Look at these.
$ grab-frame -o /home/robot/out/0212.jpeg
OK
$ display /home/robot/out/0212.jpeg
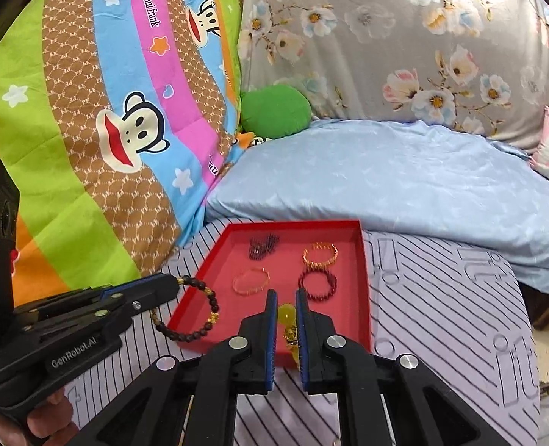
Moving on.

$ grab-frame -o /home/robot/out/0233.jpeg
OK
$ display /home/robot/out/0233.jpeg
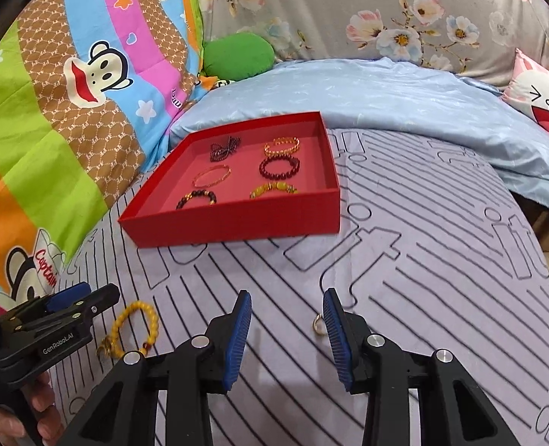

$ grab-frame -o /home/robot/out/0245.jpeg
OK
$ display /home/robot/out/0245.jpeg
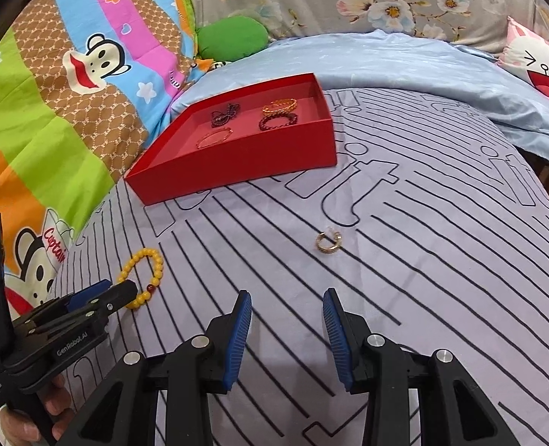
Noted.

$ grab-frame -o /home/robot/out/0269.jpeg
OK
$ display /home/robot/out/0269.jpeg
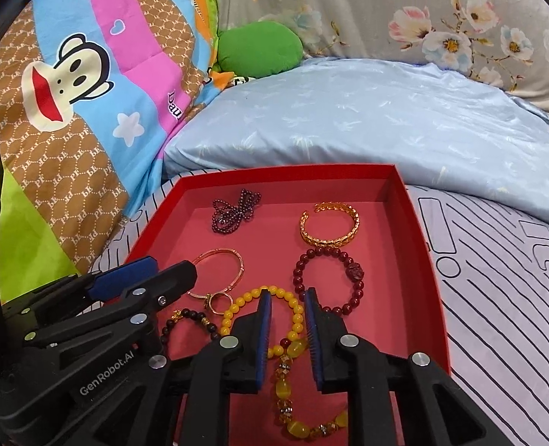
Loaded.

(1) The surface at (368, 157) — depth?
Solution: 0.258 m
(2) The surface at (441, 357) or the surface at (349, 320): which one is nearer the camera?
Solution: The surface at (441, 357)
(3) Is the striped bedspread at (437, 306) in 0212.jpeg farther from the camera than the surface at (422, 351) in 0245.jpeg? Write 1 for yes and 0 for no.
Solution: 1
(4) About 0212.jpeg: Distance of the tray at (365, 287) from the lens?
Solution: 0.269 m
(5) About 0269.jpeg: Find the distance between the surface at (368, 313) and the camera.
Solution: 0.155 m
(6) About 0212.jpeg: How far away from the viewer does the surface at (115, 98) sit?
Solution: 0.386 m
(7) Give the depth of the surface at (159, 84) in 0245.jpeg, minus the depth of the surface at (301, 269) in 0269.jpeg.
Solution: 0.286 m
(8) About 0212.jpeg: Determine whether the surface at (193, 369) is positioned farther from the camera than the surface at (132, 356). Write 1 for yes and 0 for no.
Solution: 0
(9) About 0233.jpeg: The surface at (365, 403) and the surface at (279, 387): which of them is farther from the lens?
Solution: The surface at (279, 387)
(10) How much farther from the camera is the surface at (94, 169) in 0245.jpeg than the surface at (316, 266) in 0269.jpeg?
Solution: 0.147 m
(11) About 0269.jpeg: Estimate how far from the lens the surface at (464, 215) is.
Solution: 0.197 m
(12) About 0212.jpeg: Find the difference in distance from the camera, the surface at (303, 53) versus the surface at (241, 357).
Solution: 0.819 m
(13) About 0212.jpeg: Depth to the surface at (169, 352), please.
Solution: 0.268 m
